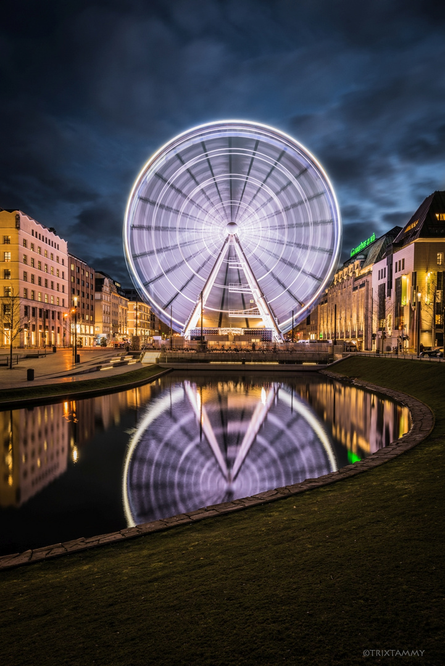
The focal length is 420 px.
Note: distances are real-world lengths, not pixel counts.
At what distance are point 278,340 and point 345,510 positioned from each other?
43626mm

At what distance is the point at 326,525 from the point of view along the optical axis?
6047mm

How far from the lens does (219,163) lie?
43094mm

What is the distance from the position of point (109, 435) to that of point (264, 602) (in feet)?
39.3

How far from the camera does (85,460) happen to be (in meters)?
12.0

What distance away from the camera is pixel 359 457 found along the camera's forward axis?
12.4 meters

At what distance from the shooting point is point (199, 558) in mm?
5312

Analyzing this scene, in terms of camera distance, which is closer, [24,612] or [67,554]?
[24,612]

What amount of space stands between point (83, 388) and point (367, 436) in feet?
52.8

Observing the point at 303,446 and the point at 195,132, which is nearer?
the point at 303,446

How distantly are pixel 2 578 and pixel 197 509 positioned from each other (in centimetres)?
383

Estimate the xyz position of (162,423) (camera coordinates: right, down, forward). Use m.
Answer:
(-2.49, 3.74, 17.19)

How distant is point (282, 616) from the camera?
3.71 m

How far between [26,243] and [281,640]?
70505mm

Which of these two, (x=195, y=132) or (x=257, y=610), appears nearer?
(x=257, y=610)

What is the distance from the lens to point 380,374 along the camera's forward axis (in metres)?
32.5

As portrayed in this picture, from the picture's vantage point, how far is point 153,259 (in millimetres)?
42312

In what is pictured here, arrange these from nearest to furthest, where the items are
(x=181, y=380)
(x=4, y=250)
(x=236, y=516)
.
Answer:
(x=236, y=516) → (x=181, y=380) → (x=4, y=250)

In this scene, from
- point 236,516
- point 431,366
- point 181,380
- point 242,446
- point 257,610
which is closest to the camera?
point 257,610

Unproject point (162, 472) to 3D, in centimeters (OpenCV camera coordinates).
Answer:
(-159, 367, 1101)

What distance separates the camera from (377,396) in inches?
1008

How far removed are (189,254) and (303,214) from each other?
12670 millimetres

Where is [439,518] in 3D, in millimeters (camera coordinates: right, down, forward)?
(3040, 2602, 5863)
